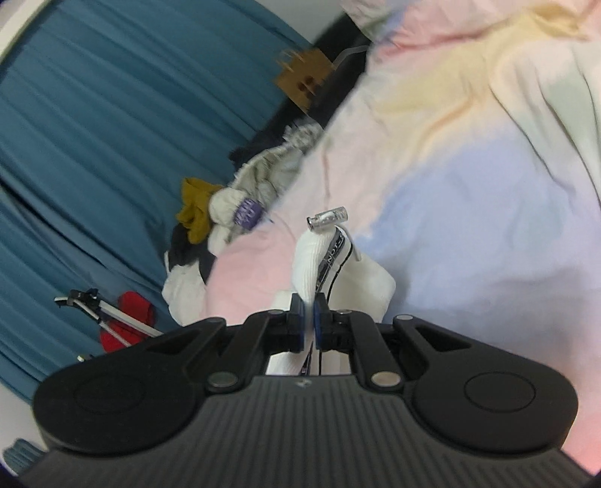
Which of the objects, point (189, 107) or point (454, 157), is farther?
point (189, 107)

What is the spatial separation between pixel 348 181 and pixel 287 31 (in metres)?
1.37

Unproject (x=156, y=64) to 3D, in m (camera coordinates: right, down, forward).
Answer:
(-0.727, -0.826, 1.031)

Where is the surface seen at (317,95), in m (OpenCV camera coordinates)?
(0.035, -0.440, 0.813)

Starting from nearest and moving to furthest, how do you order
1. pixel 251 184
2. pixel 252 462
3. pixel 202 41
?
pixel 252 462 → pixel 251 184 → pixel 202 41

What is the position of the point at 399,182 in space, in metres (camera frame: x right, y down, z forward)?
(0.101, -0.056, 0.287)

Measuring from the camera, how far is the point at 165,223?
1.25 meters

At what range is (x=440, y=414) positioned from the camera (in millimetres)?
42

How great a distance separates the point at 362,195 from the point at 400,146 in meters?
0.07

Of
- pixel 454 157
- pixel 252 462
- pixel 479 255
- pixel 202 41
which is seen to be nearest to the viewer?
pixel 252 462

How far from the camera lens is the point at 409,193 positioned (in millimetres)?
271

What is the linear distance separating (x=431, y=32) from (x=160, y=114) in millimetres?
1204

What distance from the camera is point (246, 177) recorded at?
927 millimetres

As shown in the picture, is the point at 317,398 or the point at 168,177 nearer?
the point at 317,398

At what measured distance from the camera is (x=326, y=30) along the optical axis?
1082mm

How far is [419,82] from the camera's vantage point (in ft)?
1.17

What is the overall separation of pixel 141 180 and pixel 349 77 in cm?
102.8

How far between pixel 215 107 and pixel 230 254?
103.8 centimetres

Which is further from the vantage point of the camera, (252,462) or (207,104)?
(207,104)

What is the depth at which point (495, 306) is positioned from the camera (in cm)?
16.0

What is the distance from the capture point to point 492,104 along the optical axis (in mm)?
223

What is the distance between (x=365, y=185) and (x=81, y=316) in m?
1.62

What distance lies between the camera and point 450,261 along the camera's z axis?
20.6cm
